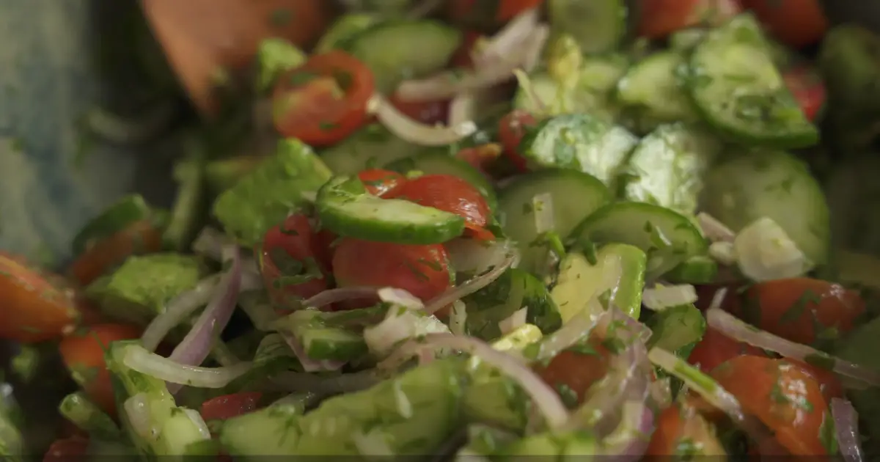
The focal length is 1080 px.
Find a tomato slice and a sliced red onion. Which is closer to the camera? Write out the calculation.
Tomato slice: pixel (391, 268), depth ≈ 22.7 cm
Sliced red onion: pixel (500, 364), depth ≈ 20.3 cm
Comparison: 20.3 < 22.7
Closer to the camera: sliced red onion
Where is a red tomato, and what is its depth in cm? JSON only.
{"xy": [798, 309], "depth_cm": 24.7}
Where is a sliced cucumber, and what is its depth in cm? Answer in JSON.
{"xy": [382, 216], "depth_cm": 22.2}
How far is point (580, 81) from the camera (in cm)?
29.3
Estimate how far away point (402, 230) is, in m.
0.219
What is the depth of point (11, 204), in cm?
28.2
